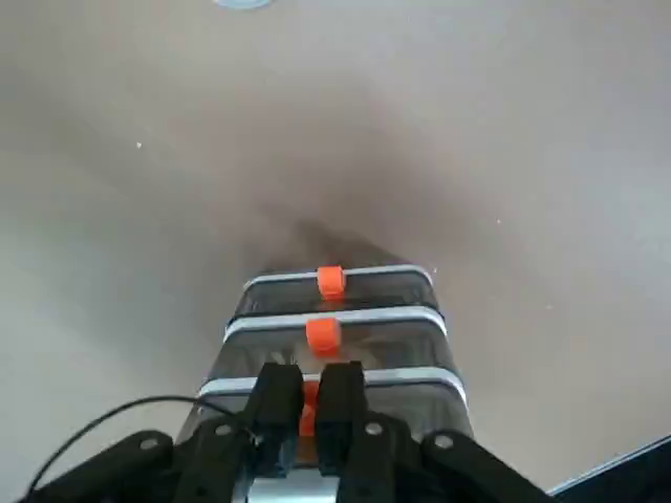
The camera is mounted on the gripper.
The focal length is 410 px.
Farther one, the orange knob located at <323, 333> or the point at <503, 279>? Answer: the point at <503, 279>
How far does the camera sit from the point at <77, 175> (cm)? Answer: roughly 25.5cm
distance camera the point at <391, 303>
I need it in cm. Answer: roughly 23.6cm
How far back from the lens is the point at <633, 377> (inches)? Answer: roughly 12.2in
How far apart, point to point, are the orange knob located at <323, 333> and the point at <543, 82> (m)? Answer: roughly 0.178m
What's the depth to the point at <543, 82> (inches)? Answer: roughly 8.5in
